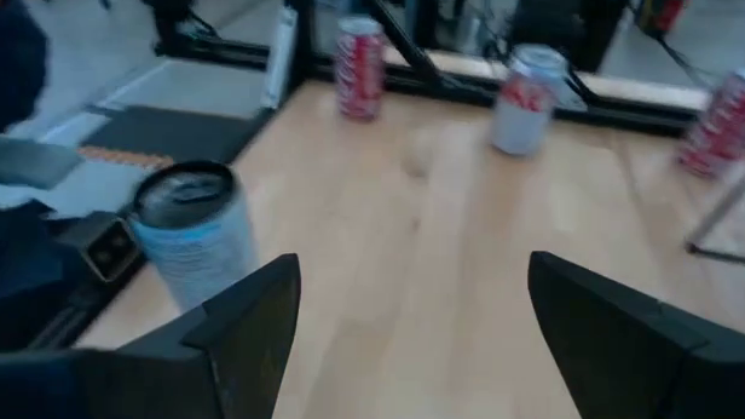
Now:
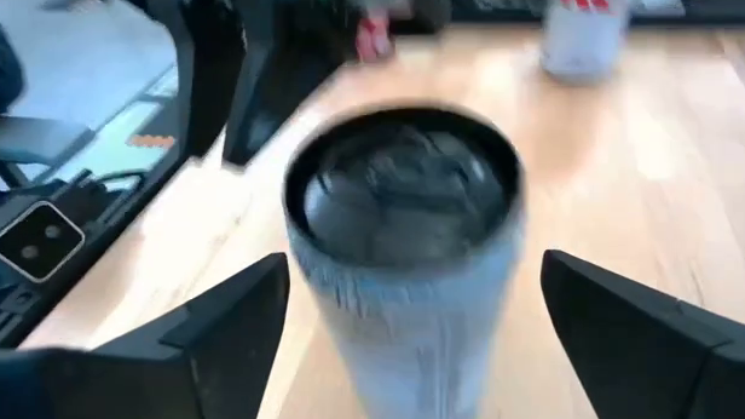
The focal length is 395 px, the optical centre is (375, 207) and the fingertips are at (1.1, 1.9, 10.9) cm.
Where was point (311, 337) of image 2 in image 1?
[326, 347]
